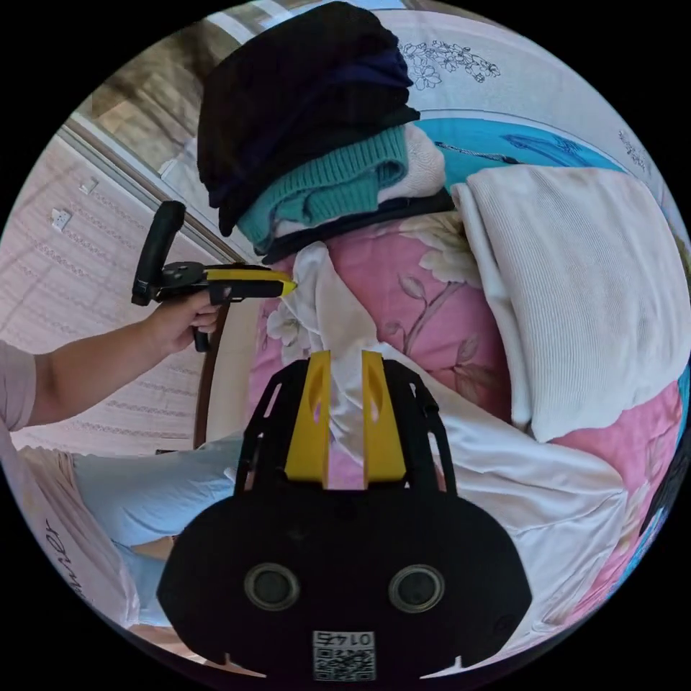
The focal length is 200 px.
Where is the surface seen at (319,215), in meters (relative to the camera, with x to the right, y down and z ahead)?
(-0.033, -0.174, 0.222)

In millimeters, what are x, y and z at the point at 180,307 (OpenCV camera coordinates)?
(-167, -47, 163)

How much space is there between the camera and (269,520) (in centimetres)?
4.1

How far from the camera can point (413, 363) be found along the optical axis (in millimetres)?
207

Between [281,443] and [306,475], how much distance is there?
0.016 m

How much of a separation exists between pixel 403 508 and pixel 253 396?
12.35 inches

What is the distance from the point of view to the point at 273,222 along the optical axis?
0.766 ft

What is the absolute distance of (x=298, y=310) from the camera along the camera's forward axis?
28.3 cm

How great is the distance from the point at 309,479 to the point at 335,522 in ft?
0.064

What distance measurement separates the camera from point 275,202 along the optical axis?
19.4 cm

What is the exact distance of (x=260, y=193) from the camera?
189mm

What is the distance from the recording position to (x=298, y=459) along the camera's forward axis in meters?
0.063

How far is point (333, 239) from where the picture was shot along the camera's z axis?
311 millimetres

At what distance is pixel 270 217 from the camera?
0.217 meters

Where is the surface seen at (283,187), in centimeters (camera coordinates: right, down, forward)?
(-7.1, -18.8, 17.9)
